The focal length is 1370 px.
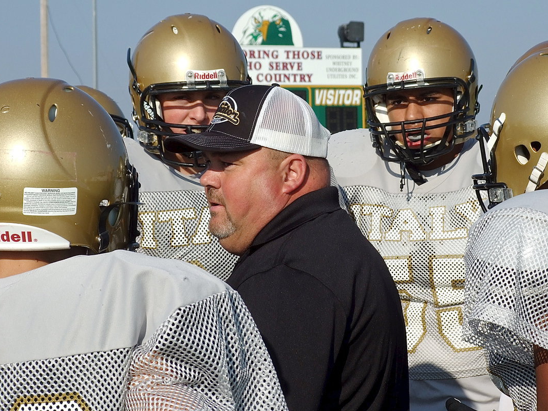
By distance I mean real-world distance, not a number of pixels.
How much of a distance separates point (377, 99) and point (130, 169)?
11.1 ft

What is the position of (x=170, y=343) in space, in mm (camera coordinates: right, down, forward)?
(-187, 249, 2480)

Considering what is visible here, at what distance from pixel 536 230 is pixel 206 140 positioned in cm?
143

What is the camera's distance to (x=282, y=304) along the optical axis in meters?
3.45

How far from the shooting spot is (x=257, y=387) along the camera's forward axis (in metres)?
2.66

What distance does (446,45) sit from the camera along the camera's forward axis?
738 cm

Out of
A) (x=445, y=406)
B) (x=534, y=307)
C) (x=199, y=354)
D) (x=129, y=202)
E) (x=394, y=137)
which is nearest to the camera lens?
(x=199, y=354)

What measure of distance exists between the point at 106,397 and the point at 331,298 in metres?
1.12

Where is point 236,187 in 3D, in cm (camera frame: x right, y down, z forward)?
(-12, -6, 430)

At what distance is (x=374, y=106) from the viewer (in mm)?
7535

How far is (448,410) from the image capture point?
5057 mm

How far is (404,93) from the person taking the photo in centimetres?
727

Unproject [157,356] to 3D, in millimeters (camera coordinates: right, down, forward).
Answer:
(-210, 272, 2480)

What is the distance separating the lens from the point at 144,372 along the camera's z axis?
250cm

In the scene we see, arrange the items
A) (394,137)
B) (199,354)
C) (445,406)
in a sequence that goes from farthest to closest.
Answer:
(394,137) > (445,406) > (199,354)

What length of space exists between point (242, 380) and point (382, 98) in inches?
199

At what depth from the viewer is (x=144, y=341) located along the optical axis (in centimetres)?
255

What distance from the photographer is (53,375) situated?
2.53m

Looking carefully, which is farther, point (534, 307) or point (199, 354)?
point (534, 307)

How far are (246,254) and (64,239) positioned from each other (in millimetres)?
951

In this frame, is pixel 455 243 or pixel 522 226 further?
pixel 455 243

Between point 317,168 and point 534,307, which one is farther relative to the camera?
point 317,168

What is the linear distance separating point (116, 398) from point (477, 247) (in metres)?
1.21
